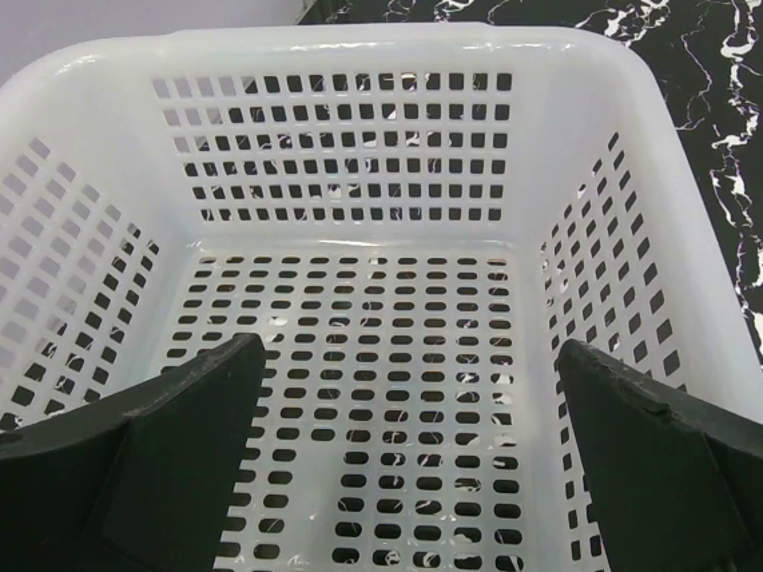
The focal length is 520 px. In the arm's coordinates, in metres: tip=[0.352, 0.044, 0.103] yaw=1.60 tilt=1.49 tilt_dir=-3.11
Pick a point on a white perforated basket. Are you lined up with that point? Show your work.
White perforated basket: pixel (420, 205)
Where the gripper would land if it went straight down: (425, 459)
Error right in the picture ≈ -0.001 m
Error up in the picture ≈ 0.124 m
Picture right, in the arm's axes = (cos(yaw), sin(yaw)) = (cos(1.60), sin(1.60)) = (-0.029, 1.000)
Picture up, in the arm's axes = (-sin(yaw), cos(yaw)) = (-1.000, -0.029)
Move = error right * picture right + error up * picture up = -0.001 * (-0.029, 1.000) + 0.124 * (-1.000, -0.029) = (-0.124, -0.005) m
Target = tip + move = (0.352, 0.044) + (-0.124, -0.005) = (0.228, 0.039) m
Distance to move = sqrt((-0.124)^2 + (-0.005)^2) = 0.124 m
Lined up (within 0.02 m)? 0.124 >= 0.02, so no
